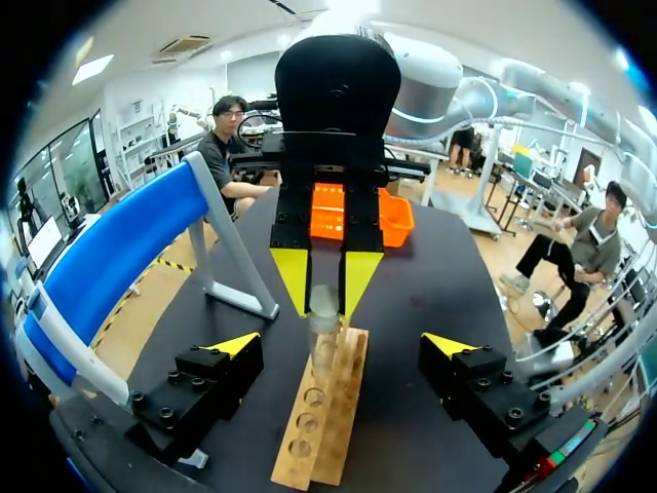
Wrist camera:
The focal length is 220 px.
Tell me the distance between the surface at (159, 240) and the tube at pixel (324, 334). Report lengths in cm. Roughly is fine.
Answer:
About 18 centimeters.
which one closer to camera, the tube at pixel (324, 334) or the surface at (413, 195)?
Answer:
The tube at pixel (324, 334).
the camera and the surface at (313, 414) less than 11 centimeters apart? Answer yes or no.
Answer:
No.
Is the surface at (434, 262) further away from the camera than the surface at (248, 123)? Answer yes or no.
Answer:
No.
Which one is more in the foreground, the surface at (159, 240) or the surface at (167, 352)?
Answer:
The surface at (159, 240).
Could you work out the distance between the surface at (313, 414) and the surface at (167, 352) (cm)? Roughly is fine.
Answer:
About 29 centimeters.
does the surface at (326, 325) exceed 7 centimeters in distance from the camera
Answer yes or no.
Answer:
Yes.
